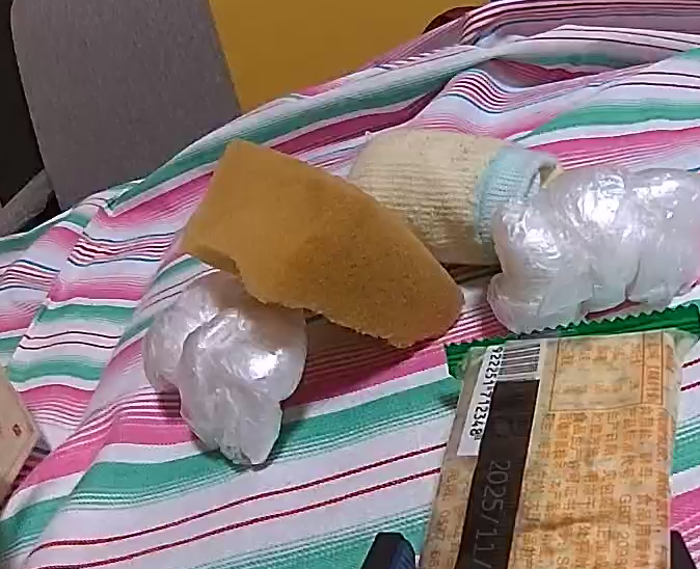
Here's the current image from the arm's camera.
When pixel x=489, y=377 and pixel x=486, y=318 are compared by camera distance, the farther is pixel x=486, y=318.
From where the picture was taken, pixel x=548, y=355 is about 130 mm away.
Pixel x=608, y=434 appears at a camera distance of 108 mm.
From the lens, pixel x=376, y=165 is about 213 mm away.
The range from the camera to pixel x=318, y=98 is 376 mm.
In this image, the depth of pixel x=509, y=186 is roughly 185 mm.
